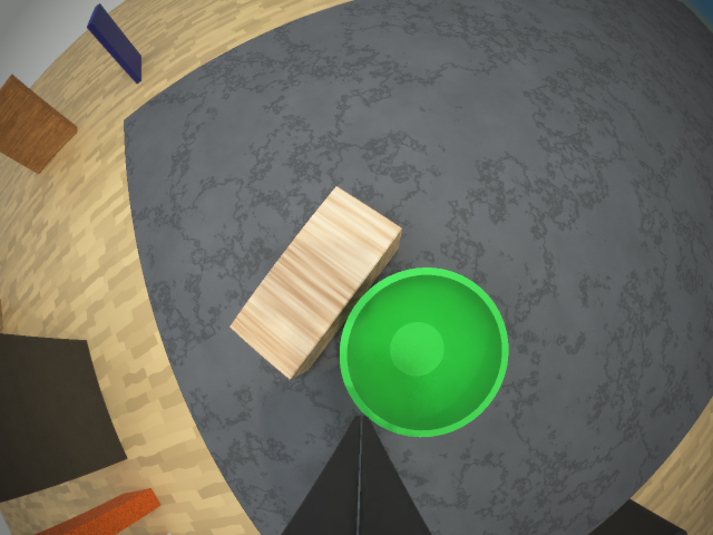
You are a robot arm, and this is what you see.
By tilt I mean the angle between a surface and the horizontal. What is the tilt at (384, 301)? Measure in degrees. 67
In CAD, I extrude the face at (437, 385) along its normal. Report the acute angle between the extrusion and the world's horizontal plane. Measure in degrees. 42
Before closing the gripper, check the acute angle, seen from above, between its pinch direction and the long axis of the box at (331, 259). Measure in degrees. 55
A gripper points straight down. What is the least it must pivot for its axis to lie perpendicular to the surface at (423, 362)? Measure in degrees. 0
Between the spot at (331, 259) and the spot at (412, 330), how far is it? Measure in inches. 3.0
